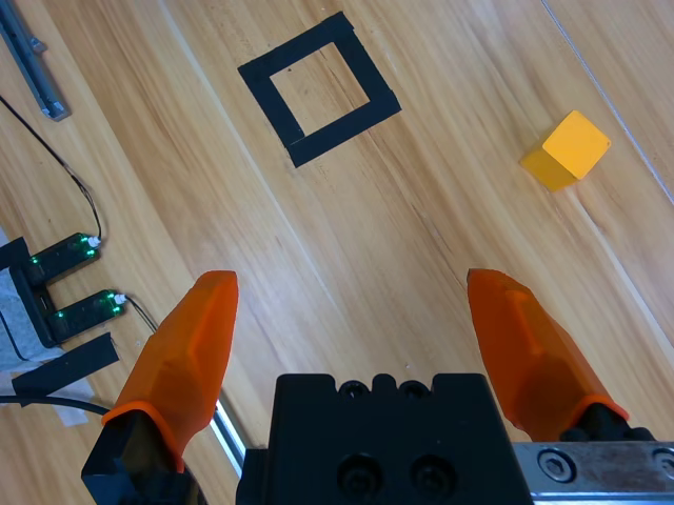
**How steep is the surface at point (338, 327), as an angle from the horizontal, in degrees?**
0

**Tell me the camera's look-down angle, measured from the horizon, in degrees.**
85

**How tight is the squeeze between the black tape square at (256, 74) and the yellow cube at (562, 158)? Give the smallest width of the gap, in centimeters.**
11

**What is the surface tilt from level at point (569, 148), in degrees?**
1

